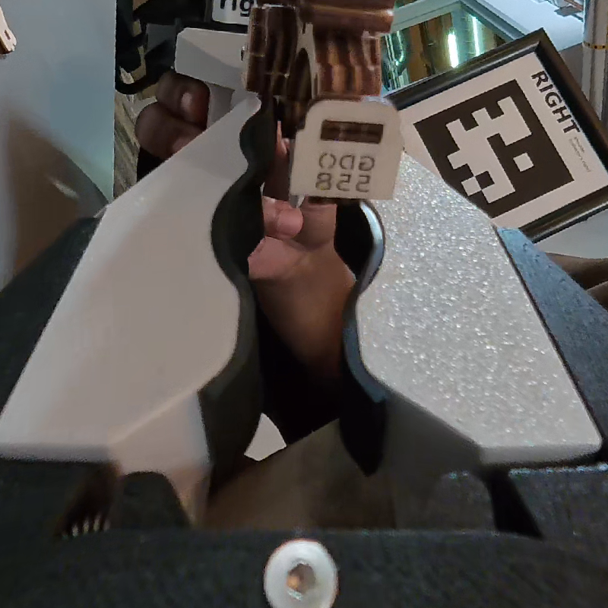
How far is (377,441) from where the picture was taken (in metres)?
0.080

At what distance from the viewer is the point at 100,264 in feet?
0.289

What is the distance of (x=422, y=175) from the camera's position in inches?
4.08

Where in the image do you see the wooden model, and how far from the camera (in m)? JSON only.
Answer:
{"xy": [319, 42], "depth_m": 0.099}

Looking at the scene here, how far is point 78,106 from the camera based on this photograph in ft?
0.864
